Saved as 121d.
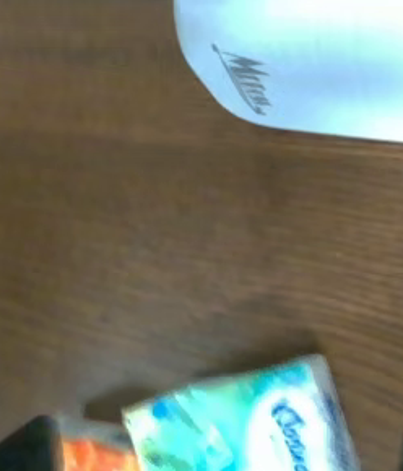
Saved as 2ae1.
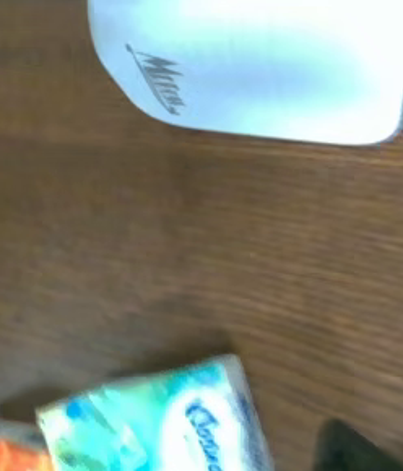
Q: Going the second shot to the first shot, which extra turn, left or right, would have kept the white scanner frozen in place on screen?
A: right
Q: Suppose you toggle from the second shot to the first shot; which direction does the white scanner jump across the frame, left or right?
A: right
